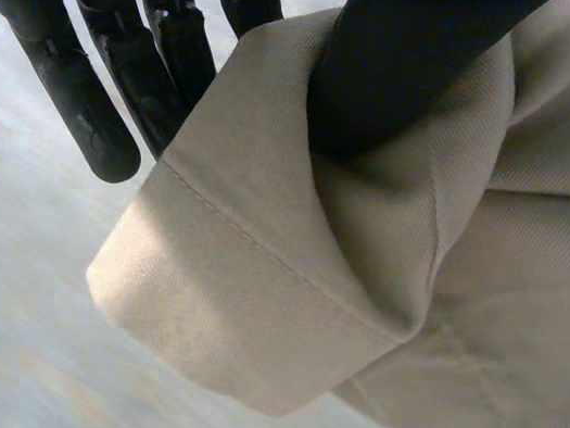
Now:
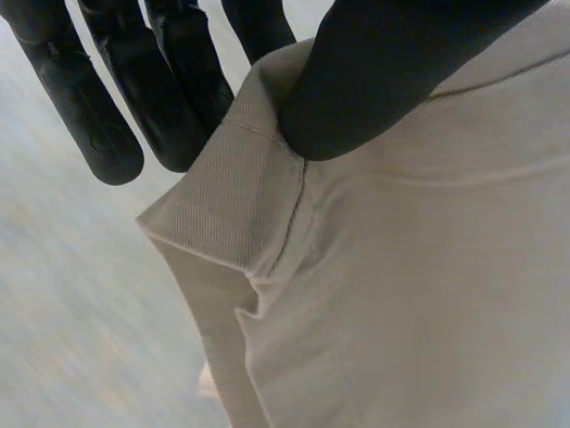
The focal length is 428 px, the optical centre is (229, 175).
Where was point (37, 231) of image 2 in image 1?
[167, 408]
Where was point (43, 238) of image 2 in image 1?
[175, 415]
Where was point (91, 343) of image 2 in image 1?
out of view
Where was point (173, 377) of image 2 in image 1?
out of view
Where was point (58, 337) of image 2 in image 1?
out of view
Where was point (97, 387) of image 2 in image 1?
out of view
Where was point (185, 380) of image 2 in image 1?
out of view
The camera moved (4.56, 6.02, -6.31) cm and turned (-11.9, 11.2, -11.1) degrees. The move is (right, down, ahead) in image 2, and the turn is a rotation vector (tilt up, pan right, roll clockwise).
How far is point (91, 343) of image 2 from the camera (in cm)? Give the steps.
Match in image 1: out of view, so can't triangulate
Estimated depth: about 54.5 cm
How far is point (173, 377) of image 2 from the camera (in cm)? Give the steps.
Match in image 1: out of view, so can't triangulate
Estimated depth: about 56.1 cm
